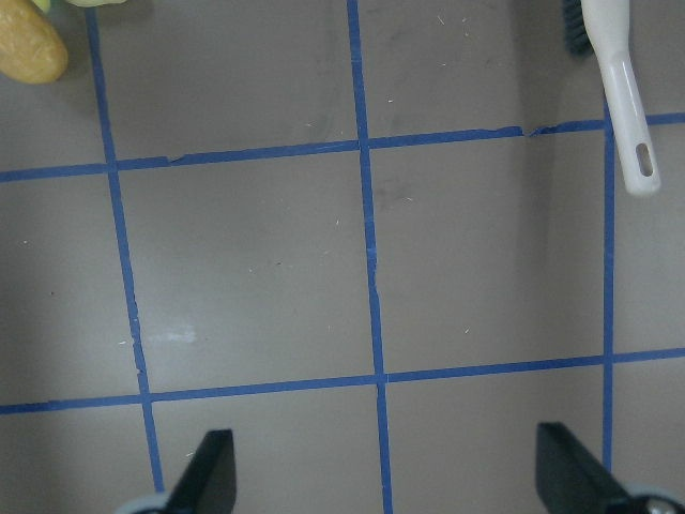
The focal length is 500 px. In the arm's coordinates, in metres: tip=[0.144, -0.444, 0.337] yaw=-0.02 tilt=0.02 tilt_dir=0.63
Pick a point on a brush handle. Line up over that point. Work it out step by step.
Brush handle: pixel (626, 97)
Going straight down, the gripper lands at: (354, 285)
Offset right in the picture ≈ 0.224 m
Offset up in the picture ≈ 0.161 m
Picture right, in the arm's axes = (cos(yaw), sin(yaw)) = (cos(-0.02), sin(-0.02)) = (1.000, -0.020)
Picture up, in the arm's axes = (-sin(yaw), cos(yaw)) = (0.020, 1.000)
Move = offset right × picture right + offset up × picture up = 0.224 × (1.000, -0.020) + 0.161 × (0.020, 1.000) = (0.227, 0.157) m
Goal = tip + move = (0.144, -0.444) + (0.227, 0.157) = (0.371, -0.287) m
Length of the move = √(0.227² + 0.157²) = 0.276 m
Lined up before the move (within 0.02 m)? 0.276 ≥ 0.02, so no
